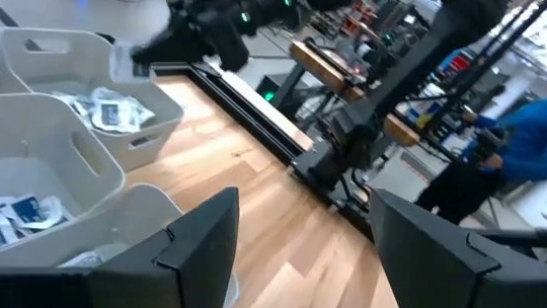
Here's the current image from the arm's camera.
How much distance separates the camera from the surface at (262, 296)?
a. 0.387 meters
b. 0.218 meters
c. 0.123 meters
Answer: a. 0.387 meters
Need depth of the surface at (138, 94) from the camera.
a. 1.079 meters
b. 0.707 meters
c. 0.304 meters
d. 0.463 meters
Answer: d. 0.463 meters
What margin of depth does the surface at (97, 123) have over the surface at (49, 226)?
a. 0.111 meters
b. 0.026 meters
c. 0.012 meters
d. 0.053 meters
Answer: a. 0.111 meters
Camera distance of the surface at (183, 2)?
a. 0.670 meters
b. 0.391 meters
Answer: b. 0.391 meters
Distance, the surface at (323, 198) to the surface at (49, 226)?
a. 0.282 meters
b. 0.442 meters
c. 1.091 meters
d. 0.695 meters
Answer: b. 0.442 meters
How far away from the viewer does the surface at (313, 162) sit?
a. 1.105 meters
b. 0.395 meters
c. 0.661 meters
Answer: c. 0.661 meters
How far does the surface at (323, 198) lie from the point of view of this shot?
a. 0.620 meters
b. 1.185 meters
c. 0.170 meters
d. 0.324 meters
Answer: a. 0.620 meters
